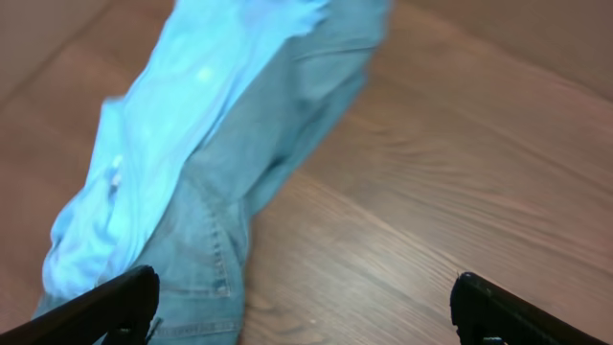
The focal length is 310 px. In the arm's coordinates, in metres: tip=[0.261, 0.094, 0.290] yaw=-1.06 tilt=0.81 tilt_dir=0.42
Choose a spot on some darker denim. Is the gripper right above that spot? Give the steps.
Darker denim: pixel (278, 125)
Going straight down, the gripper lands at: (282, 286)
Gap right in the image ≈ -0.013 m
Gap up in the image ≈ 0.170 m
Image right, in the arm's axes = (cos(yaw), sin(yaw)) = (cos(-1.06), sin(-1.06)) = (0.489, -0.872)
Image up, in the arm's axes = (-sin(yaw), cos(yaw)) = (0.872, 0.489)
Move = gap right × image right + gap up × image up = -0.013 × (0.489, -0.872) + 0.170 × (0.872, 0.489) = (0.142, 0.094) m
Goal = tip + move = (0.261, 0.094) + (0.142, 0.094) = (0.403, 0.188) m
Distance to move = √(0.142² + 0.094²) = 0.170 m
Lined up (within 0.02 m)? 0.170 ≥ 0.02, so no
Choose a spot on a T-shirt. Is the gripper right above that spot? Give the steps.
T-shirt: pixel (164, 144)
Going straight down, the gripper lands at: (282, 286)
Gap right in the image ≈ -0.144 m
Gap up in the image ≈ 0.153 m
Image right, in the arm's axes = (cos(yaw), sin(yaw)) = (cos(-1.06), sin(-1.06)) = (0.489, -0.872)
Image up, in the arm's axes = (-sin(yaw), cos(yaw)) = (0.872, 0.489)
Move = gap right × image right + gap up × image up = -0.144 × (0.489, -0.872) + 0.153 × (0.872, 0.489) = (0.063, 0.200) m
Goal = tip + move = (0.261, 0.094) + (0.063, 0.200) = (0.324, 0.294) m
Distance to move = √(0.063² + 0.200²) = 0.210 m
Lined up (within 0.02 m)? 0.210 ≥ 0.02, so no
